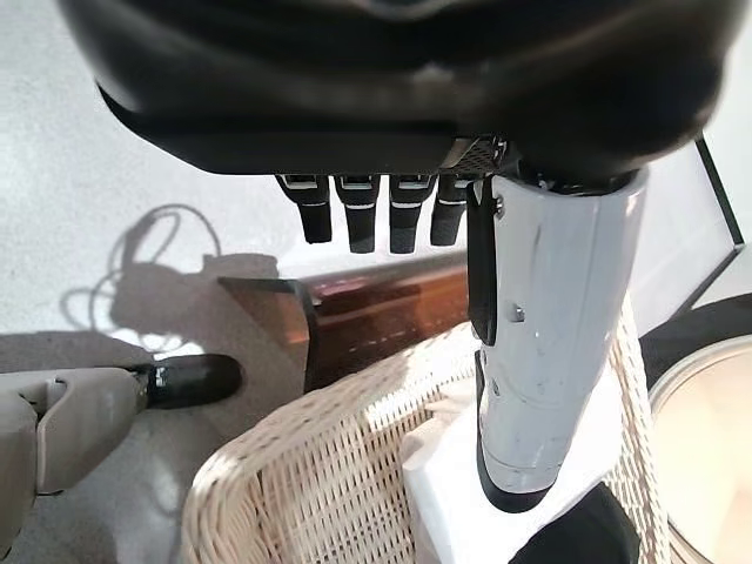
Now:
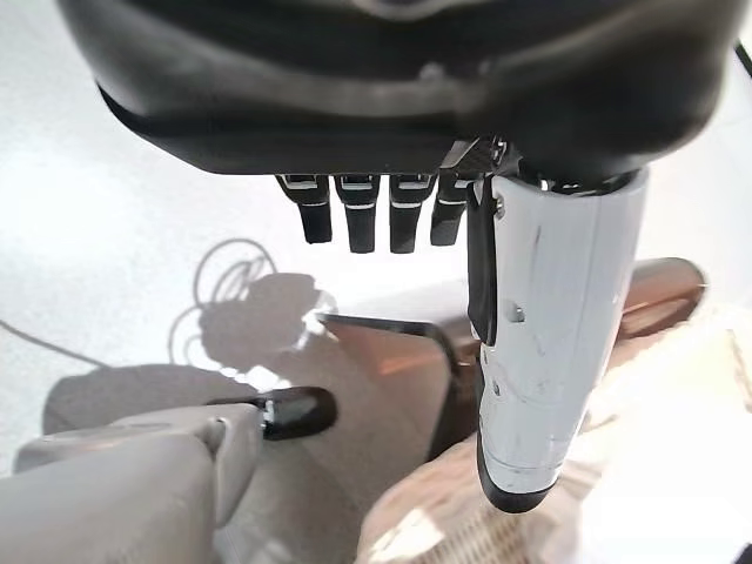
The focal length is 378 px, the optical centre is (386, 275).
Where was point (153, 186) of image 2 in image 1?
[30, 122]
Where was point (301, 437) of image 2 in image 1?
[199, 406]
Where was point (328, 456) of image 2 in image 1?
[229, 425]
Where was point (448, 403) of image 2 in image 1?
[306, 362]
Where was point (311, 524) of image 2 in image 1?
hidden
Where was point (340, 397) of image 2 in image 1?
[246, 366]
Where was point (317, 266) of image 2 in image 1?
[227, 227]
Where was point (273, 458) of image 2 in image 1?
[165, 427]
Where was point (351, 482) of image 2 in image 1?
hidden
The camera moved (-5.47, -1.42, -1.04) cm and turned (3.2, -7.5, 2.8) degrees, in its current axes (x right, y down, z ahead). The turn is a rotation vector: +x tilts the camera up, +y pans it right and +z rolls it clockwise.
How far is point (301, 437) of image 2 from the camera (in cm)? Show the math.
Match in image 1: (199, 406)
Lens distortion: small
With the camera's turn undone = (199, 406) rotated by (-3.2, 7.5, -2.8) degrees = (261, 430)
Parallax in x = 261 - 301 = -40 px
Pixels from centre = 261 - 386 = -125 px
Depth = (focal length * move right - pixels from centre * move ahead) / parallax = (378 * (-5.47) - (-125) * (-1.04)) / (-40) = (-2067.66 - 130) / (-40) = -2197.66 / (-40) = 54.9 cm
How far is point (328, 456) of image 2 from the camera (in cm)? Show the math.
Match in image 1: (229, 425)
Lens distortion: small
With the camera's turn undone = (229, 425) rotated by (-3.2, 7.5, -2.8) degrees = (289, 449)
Parallax in x = 289 - 328 = -39 px
Pixels from centre = 289 - 386 = -97 px
Depth = (focal length * move right - pixels from centre * move ahead) / parallax = (378 * (-5.47) - (-97) * (-1.04)) / (-39) = (-2067.66 - 100.88) / (-39) = -2168.54 / (-39) = 55.6 cm
